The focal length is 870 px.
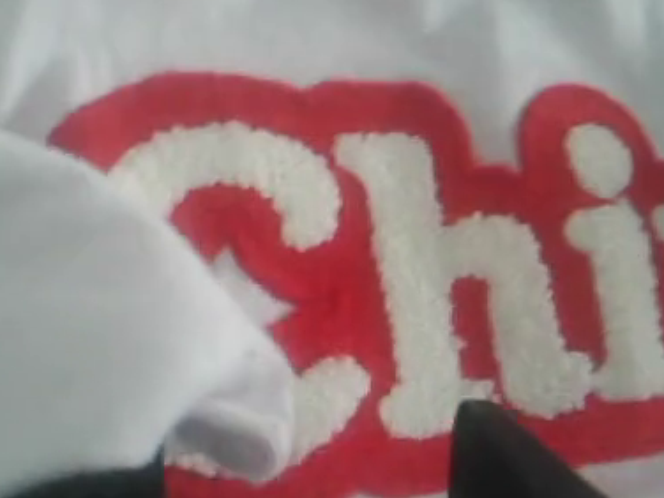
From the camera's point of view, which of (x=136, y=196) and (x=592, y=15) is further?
(x=592, y=15)

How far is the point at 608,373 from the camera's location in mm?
187

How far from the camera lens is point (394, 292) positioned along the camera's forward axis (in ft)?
0.567

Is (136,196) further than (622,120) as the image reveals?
No

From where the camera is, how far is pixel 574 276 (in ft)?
0.623

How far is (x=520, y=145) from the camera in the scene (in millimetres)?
193

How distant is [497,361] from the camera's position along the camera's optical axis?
17.8cm

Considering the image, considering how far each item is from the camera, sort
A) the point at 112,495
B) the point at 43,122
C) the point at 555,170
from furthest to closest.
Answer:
the point at 555,170
the point at 43,122
the point at 112,495

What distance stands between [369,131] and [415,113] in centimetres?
1.2

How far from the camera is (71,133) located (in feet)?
0.502

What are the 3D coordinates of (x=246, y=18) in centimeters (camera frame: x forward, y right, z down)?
(17.3, -1.7, -4.5)

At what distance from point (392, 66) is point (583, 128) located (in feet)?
0.159

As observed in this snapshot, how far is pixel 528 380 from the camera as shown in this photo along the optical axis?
0.590 feet

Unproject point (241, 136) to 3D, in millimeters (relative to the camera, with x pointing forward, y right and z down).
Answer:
(168, -18, -22)

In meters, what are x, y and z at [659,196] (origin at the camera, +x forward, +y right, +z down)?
(0.204, 0.076, -0.012)

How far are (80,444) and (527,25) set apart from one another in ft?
0.471

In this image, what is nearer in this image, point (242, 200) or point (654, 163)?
point (242, 200)

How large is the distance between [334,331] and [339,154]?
36 mm

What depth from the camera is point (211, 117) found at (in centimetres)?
16.6

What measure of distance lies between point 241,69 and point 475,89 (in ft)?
0.175

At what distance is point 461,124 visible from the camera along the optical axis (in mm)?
189

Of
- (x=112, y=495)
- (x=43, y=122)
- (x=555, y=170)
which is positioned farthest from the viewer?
(x=555, y=170)

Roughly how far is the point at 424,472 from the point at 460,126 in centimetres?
7.4
